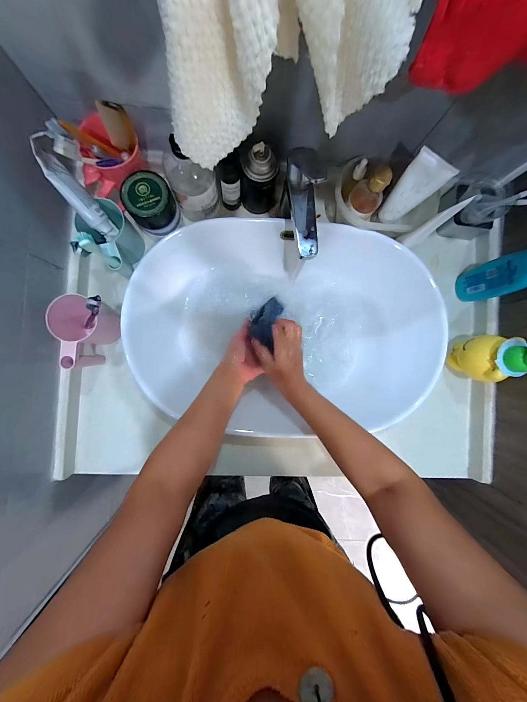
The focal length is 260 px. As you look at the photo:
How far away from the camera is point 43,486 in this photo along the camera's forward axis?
439 mm

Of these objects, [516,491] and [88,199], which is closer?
[88,199]

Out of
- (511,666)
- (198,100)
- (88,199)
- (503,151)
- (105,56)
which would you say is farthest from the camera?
(503,151)

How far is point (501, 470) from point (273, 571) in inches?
19.78

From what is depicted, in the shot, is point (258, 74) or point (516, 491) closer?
point (258, 74)

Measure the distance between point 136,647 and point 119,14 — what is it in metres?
0.600

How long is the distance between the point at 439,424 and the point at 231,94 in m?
0.639

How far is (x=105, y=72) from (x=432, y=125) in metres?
0.473

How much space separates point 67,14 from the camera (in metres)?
0.289

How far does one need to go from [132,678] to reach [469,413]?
2.108ft

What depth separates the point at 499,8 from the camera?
0.180 m

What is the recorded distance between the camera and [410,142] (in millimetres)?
441

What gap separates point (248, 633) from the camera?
19.5cm

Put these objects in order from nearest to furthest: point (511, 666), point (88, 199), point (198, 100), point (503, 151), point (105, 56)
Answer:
1. point (511, 666)
2. point (198, 100)
3. point (105, 56)
4. point (88, 199)
5. point (503, 151)

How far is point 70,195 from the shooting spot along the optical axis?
0.382m

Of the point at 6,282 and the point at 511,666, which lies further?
the point at 6,282

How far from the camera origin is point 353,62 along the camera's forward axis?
18.9 centimetres

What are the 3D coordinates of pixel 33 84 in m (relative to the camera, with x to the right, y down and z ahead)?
(-0.319, -0.370, 0.368)

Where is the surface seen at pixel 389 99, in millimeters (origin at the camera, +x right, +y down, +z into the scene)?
(190, -382, 401)

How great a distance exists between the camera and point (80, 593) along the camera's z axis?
0.206m

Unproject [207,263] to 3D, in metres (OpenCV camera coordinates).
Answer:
(-0.112, -0.175, 0.530)

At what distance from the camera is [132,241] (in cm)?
48.7

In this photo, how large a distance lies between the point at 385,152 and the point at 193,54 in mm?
401
